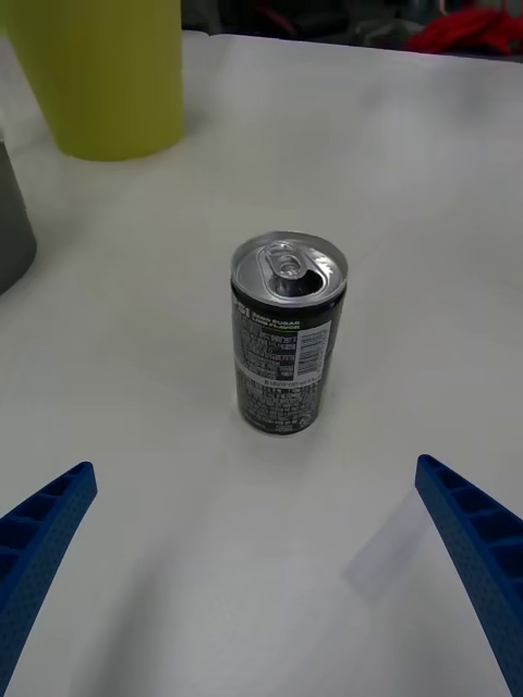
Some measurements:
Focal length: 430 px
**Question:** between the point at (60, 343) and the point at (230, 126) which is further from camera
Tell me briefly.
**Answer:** Probably the point at (230, 126).

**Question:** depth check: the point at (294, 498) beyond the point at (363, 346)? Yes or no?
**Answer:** No.

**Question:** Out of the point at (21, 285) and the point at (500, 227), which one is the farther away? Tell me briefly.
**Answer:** the point at (500, 227)

